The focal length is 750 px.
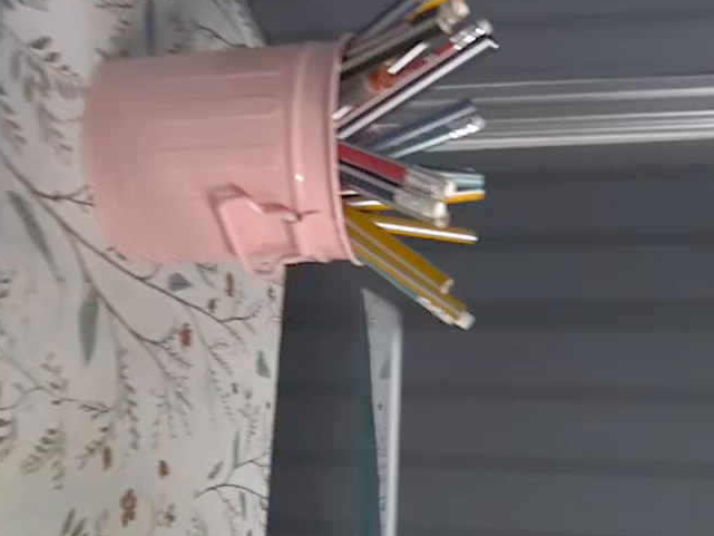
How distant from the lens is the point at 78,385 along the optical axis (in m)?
0.330

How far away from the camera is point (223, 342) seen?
493mm

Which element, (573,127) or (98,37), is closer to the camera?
(98,37)

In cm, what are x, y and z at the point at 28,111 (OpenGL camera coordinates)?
(-12.8, 5.3, -31.2)

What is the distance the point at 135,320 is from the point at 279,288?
0.229m

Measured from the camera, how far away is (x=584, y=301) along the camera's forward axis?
0.627 meters

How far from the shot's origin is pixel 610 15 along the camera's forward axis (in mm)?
595

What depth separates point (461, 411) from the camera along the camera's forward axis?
0.616 m

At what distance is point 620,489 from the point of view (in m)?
0.570

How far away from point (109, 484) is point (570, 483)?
377 mm

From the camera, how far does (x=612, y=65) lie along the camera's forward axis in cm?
64.2

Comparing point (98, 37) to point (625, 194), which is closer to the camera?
point (98, 37)

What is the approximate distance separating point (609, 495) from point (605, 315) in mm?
138

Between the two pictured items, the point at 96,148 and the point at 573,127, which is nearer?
the point at 96,148

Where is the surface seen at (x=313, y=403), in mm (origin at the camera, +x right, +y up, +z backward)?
(-37, -113, -638)

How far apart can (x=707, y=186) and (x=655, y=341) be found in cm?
13.1

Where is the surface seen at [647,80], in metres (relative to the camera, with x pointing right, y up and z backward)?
(0.240, 0.136, -0.652)

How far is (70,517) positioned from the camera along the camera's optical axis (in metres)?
0.317

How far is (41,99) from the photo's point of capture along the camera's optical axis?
32.3 centimetres

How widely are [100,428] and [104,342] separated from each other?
0.123 feet

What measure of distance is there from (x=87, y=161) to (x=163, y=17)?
0.116m
